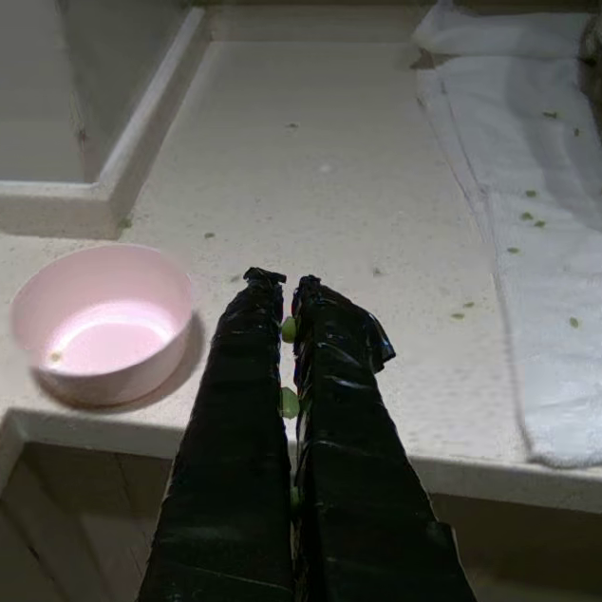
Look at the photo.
- Can I get the width of the small round pale pink bowl at column 101, row 310? Use cm. No need to be exact. Number only.
= 12
- How far away does the small round pale pink bowl at column 101, row 310 sit from the point where this was shot? Use cm. No need to be exact. Number only.
= 46
